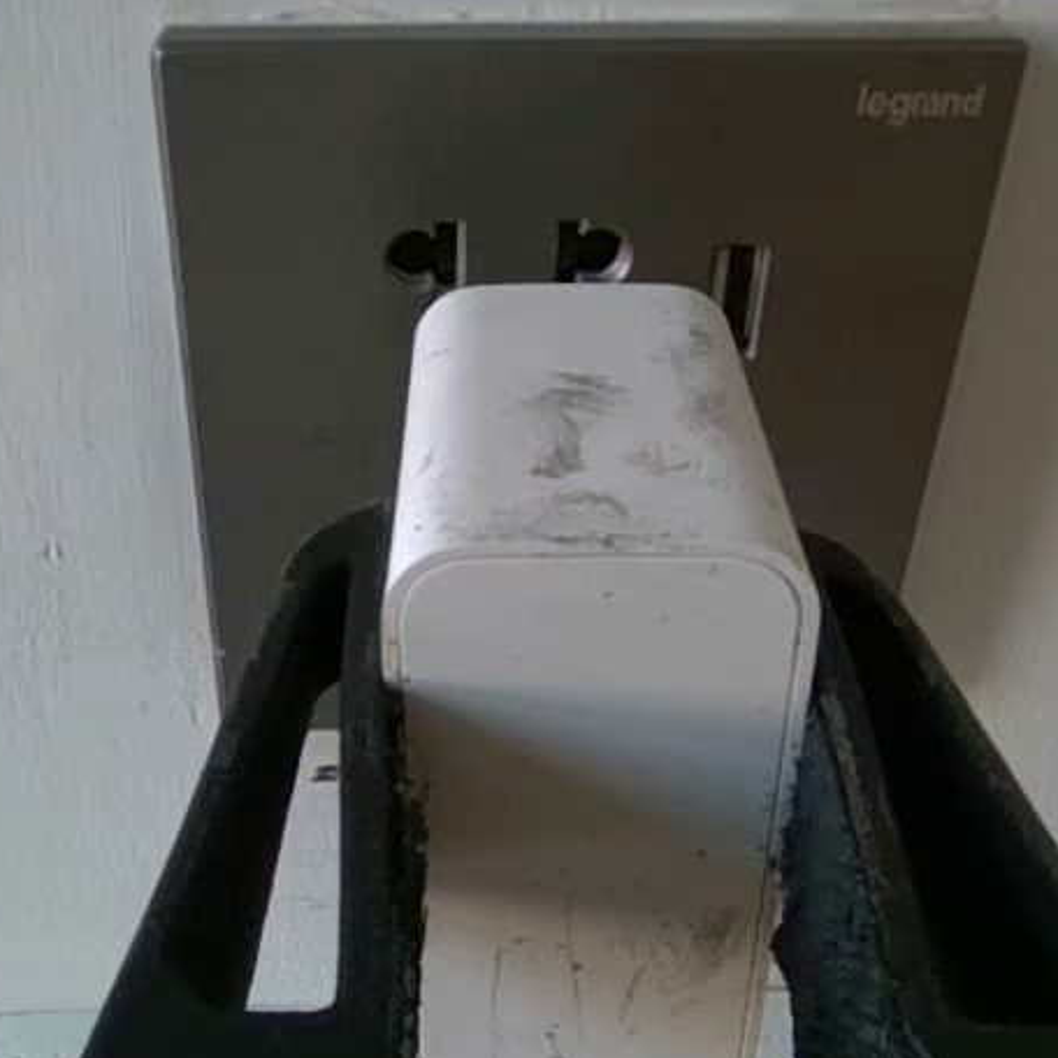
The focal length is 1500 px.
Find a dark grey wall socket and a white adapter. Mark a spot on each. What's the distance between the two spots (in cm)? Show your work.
Dark grey wall socket: pixel (752, 163), depth ~ 16.4 cm
White adapter: pixel (597, 569), depth ~ 10.0 cm
Difference in the image plane ~ 5.3 cm
Depth difference = 16.4 - 10.0 = 6.4 cm
Straight-line distance = sqrt(difference in the image plane**2 + depth difference**2) = sqrt(5.3**2 + 6.4**2) = 8.3 cm
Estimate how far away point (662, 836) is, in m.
0.11
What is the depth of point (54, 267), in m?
0.18
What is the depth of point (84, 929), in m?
0.24
